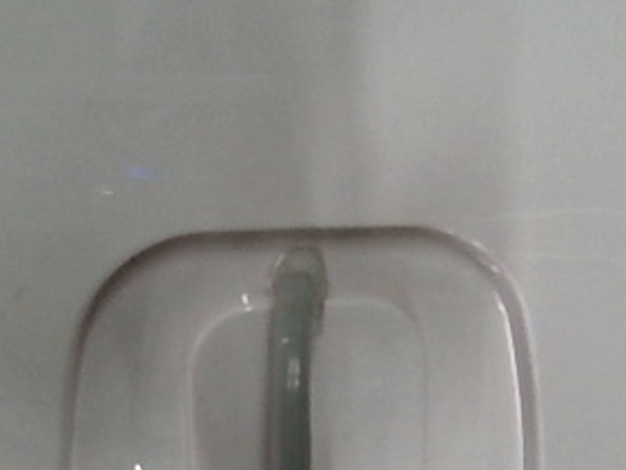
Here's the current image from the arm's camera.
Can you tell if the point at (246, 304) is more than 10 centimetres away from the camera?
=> Yes.
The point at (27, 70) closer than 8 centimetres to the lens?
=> No.
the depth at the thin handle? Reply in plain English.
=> I'd say 16.8 centimetres.
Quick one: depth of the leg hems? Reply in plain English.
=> I can't see the leg hems here.
